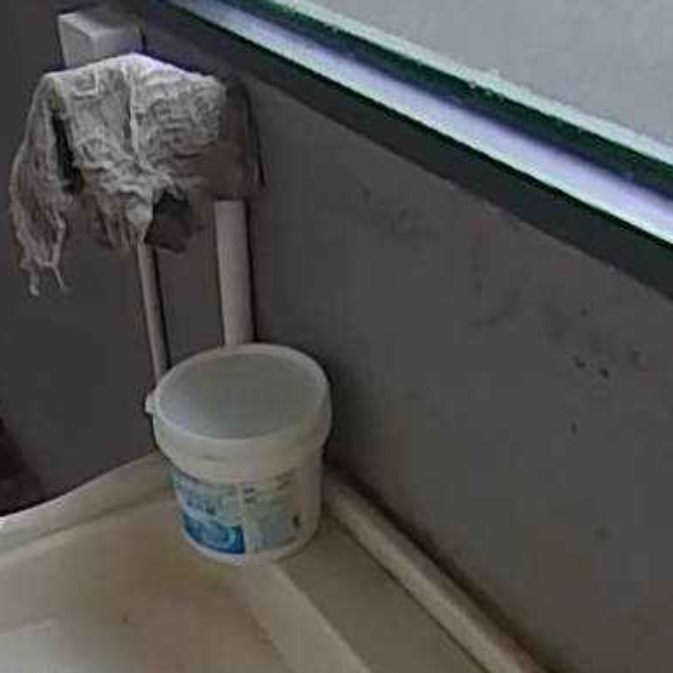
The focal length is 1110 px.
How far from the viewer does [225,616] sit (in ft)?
2.850

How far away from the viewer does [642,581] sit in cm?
60.9

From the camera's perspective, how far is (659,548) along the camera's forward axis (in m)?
0.586

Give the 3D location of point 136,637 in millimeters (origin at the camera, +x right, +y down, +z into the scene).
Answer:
(-161, 242, 865)

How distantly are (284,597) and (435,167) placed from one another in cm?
34.1

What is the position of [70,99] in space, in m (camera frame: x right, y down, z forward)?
(-0.175, -0.155, 0.732)

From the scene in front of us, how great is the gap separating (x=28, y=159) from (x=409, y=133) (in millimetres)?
270

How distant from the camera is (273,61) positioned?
78.3cm

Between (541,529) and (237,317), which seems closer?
(541,529)

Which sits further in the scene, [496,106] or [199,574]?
[199,574]

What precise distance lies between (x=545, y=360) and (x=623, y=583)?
137 mm

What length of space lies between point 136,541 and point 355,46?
0.402 m

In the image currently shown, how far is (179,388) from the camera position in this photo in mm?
807

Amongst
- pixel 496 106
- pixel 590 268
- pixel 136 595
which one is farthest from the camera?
pixel 136 595

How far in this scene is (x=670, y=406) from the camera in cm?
53.8

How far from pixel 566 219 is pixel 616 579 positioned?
209 mm

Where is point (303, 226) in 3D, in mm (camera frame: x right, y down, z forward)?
(-24, -77, 801)

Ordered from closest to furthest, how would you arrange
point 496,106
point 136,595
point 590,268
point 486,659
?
point 590,268 < point 496,106 < point 486,659 < point 136,595

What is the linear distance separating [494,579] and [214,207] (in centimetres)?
33.9

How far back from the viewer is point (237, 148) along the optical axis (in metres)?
0.814

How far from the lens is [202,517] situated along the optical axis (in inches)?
31.30

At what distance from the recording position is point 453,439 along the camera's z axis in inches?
28.16

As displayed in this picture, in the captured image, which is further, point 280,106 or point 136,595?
point 136,595
